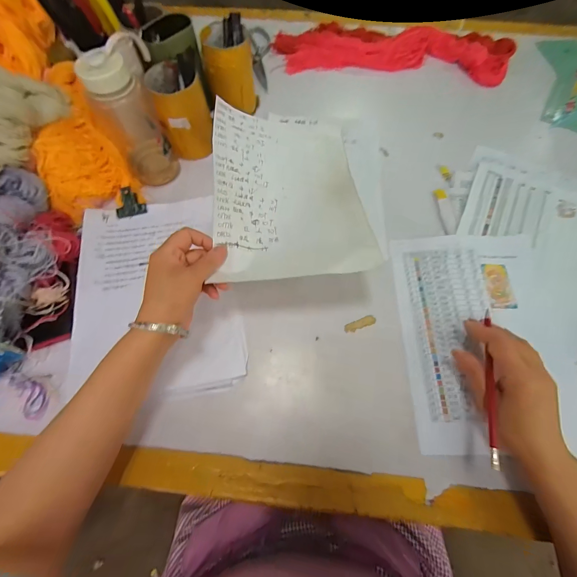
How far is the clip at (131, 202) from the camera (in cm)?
47.5
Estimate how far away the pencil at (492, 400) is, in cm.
32.5
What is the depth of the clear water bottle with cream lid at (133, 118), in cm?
44.4
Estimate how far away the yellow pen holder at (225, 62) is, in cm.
53.1
